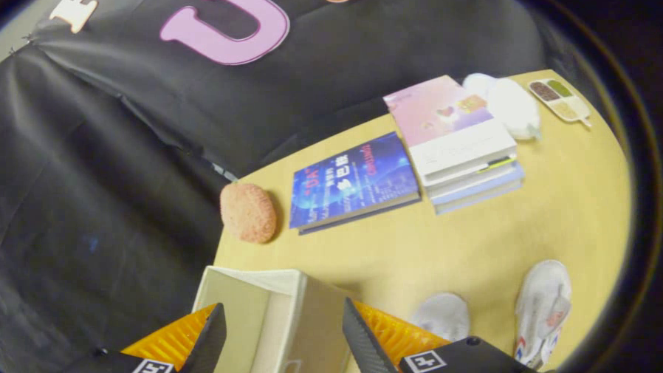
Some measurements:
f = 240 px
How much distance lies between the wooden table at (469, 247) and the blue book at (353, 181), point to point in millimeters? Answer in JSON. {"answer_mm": 257}
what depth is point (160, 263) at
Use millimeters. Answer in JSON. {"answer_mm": 579}
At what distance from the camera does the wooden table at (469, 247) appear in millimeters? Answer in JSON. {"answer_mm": 314}
